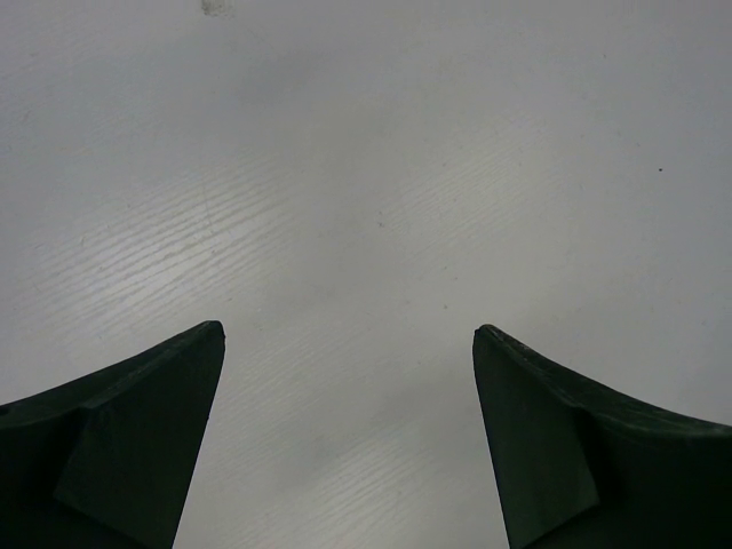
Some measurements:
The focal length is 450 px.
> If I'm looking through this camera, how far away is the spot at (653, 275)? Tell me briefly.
In camera coordinates, the spot at (653, 275) has a depth of 12.1 in.
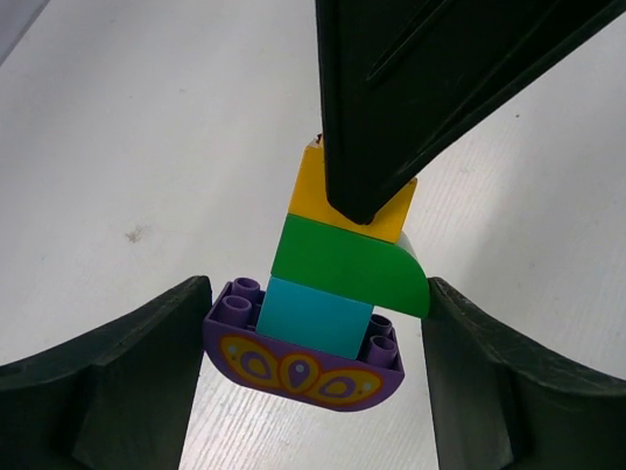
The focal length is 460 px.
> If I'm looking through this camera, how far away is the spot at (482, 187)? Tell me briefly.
In camera coordinates, the spot at (482, 187) has a depth of 13.3 in.
